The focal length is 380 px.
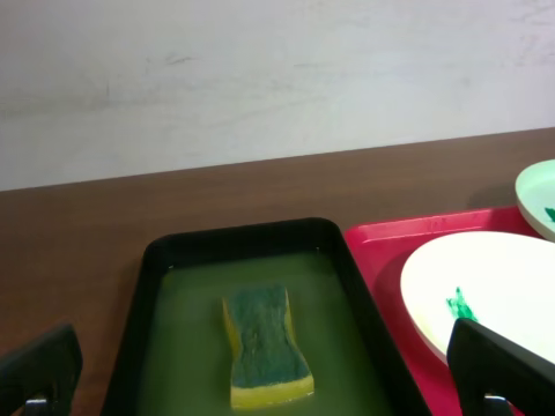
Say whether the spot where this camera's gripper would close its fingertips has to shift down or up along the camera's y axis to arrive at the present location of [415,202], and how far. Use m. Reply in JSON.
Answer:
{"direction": "up", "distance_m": 0.041}

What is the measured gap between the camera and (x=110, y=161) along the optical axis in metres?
0.59

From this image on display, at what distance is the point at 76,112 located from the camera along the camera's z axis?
0.55 meters

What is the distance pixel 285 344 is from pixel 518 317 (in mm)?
193

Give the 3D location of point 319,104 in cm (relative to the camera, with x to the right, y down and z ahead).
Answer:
(6.6, -16.4, 59.7)

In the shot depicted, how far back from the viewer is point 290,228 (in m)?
0.38

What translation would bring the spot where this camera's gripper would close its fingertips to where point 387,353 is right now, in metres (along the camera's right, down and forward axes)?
(0.078, 0.064, 0.159)

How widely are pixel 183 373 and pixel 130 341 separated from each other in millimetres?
46

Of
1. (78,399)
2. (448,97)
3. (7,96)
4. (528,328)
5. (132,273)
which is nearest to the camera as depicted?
(78,399)

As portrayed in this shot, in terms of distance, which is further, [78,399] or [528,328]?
[528,328]

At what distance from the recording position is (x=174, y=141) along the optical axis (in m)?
0.59

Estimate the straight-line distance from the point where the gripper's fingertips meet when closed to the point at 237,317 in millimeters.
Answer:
206

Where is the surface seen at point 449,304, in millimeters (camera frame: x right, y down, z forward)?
(145, 82, 320)

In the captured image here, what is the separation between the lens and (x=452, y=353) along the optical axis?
0.09 meters

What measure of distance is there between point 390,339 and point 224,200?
316mm

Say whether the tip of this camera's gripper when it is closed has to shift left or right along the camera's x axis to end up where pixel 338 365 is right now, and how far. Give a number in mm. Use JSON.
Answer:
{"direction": "right", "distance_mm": 48}

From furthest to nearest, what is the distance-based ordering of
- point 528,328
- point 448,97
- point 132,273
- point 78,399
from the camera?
point 448,97 > point 132,273 > point 528,328 > point 78,399

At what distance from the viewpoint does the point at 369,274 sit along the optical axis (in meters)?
0.36

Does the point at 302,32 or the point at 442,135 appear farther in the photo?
the point at 442,135

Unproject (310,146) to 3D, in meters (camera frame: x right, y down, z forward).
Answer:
(0.054, -0.103, 0.630)

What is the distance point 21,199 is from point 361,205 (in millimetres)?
503

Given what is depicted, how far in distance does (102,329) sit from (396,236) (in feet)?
1.00

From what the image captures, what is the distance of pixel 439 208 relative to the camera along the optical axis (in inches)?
18.29

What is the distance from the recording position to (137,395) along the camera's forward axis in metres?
0.26

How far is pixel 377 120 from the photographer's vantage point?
0.62 meters

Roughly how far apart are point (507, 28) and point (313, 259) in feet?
1.62

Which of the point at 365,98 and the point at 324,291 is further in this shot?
the point at 365,98
